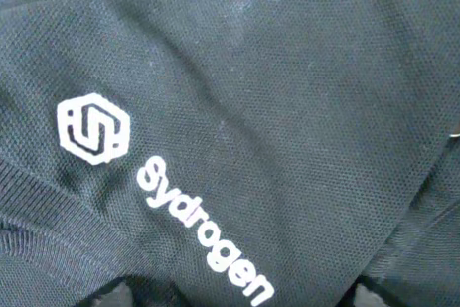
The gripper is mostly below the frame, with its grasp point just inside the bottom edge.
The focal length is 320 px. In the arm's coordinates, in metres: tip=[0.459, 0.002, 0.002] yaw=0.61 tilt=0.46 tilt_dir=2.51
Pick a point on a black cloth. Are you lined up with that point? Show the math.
Black cloth: at (294, 99)
Where the gripper would land: (242, 292)
Offset right in the image ≈ 0.015 m
Offset up in the image ≈ 0.058 m
Image right, in the arm's axes = (cos(yaw), sin(yaw)) = (cos(0.61), sin(0.61)) = (0.820, 0.573)
Image up, in the arm's axes = (-sin(yaw), cos(yaw)) = (-0.573, 0.820)
Move = offset right * image right + offset up * image up = 0.015 * (0.820, 0.573) + 0.058 * (-0.573, 0.820) = (-0.021, 0.056) m
Goal = tip + move = (0.459, 0.002) + (-0.021, 0.056) = (0.438, 0.058) m
Length of the move = sqrt((-0.021)^2 + 0.056^2) = 0.060 m
Lined up (within 0.02 m)? 0.060 >= 0.02, so no
